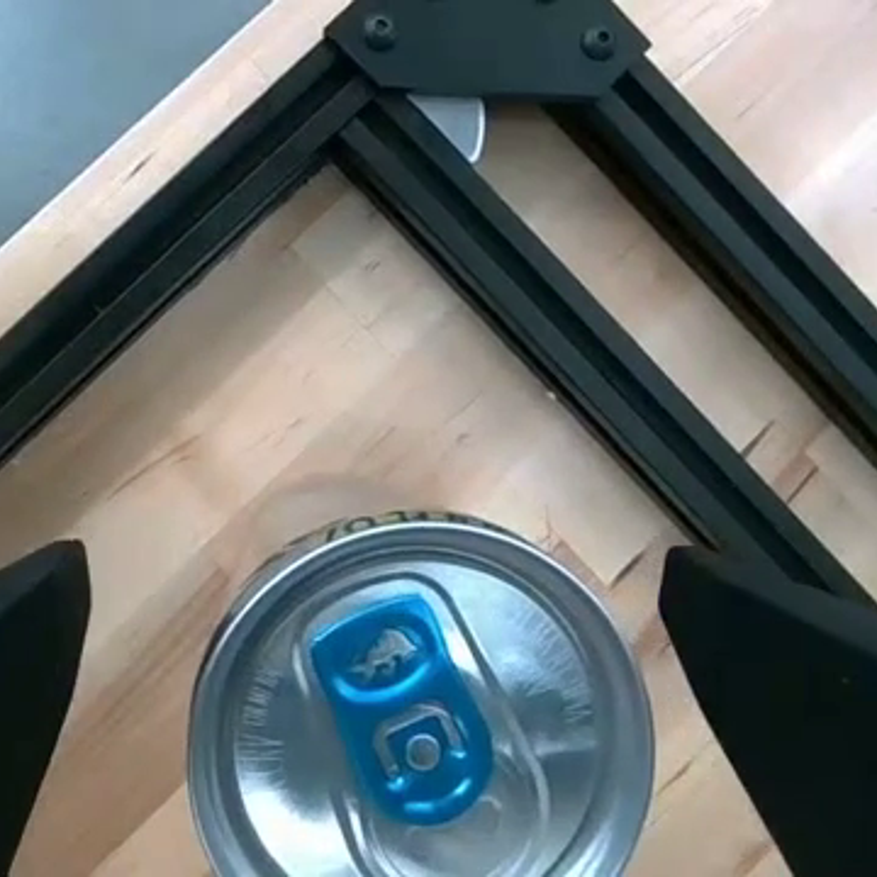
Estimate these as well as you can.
How far does the camera sit from the can seen at (417, 707)?
Answer:
3.6 inches
sideways and vertical correction to aim the gripper at the can seen at (417, 707)?
Answer:
right 0.0 inches, down 0.2 inches
